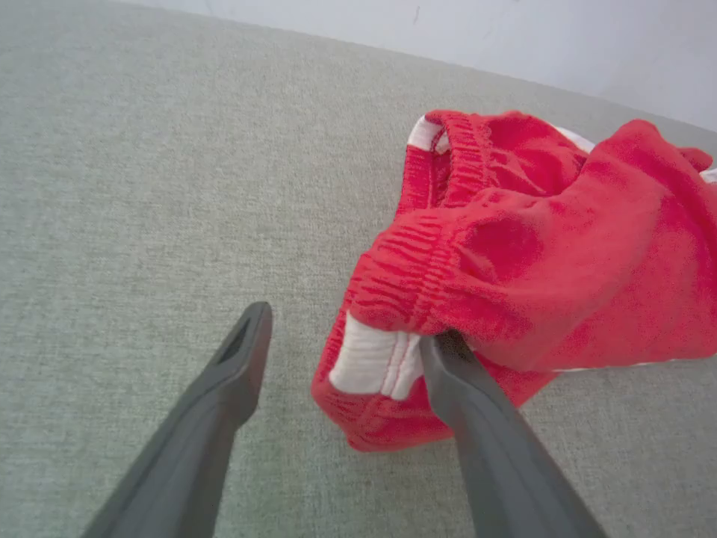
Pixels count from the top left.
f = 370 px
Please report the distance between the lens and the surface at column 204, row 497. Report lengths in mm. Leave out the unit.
60
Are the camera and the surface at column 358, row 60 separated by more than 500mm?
No.
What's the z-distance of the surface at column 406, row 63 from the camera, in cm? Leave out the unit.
33.2
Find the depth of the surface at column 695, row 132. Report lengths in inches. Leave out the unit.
16.7
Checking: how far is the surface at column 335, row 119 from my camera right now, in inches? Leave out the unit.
9.3
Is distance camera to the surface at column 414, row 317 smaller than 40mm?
No.
